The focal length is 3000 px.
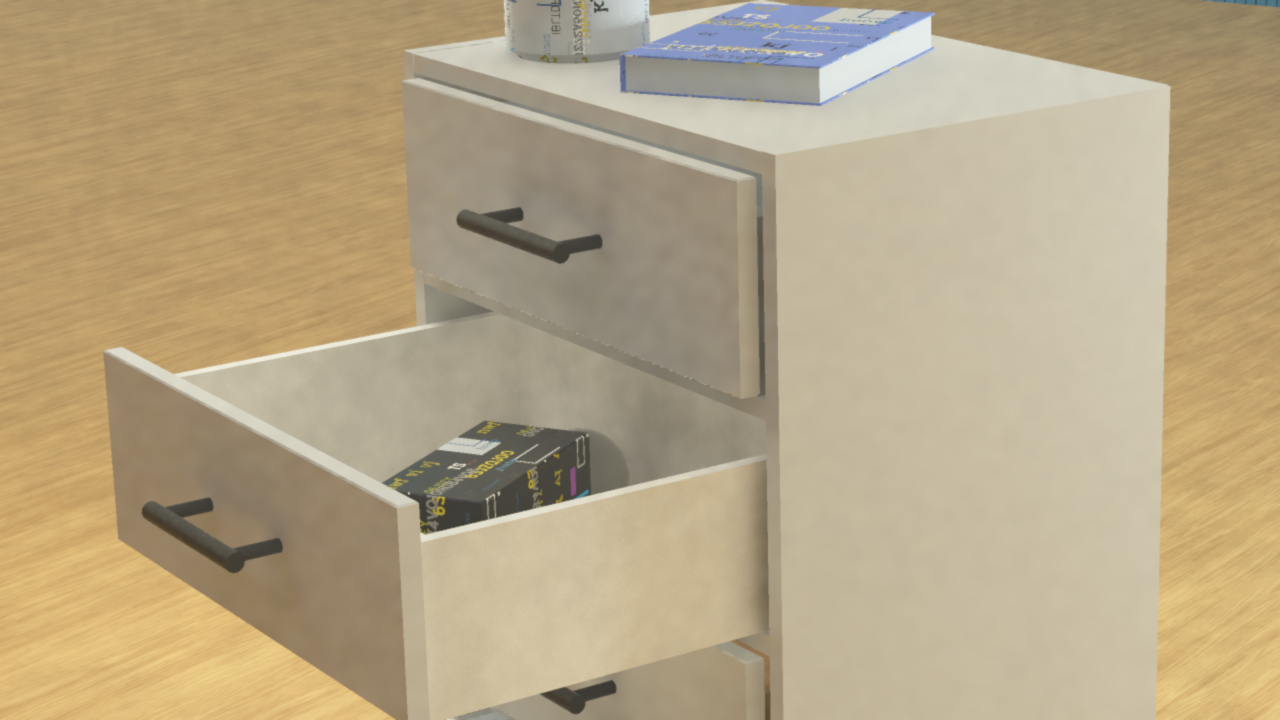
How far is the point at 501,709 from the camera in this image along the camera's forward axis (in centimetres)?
180.7

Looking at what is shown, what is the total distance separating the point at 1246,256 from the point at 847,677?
1.878 meters

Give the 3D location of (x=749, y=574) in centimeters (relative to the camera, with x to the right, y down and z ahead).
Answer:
(5.7, 11.1, 156.0)

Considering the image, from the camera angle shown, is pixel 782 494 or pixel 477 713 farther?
pixel 477 713

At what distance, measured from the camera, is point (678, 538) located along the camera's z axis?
1528mm

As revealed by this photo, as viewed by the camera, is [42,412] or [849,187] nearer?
[849,187]

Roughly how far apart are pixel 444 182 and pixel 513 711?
0.319 meters

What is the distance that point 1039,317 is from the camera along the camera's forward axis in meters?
1.607

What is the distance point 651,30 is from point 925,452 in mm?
381

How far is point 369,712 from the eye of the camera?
7.130 ft

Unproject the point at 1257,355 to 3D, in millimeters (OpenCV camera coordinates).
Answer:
(613, -4, 2982)

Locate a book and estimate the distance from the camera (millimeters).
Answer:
(777,54), 1630 millimeters

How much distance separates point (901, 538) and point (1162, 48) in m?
3.103

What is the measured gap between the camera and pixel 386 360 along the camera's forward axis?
70.72 inches

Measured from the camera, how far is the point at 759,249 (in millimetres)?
1516

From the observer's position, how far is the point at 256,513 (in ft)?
5.134

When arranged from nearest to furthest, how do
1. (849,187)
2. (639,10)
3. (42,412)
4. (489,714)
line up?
1. (849,187)
2. (639,10)
3. (489,714)
4. (42,412)

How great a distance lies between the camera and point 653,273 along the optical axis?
1576 mm
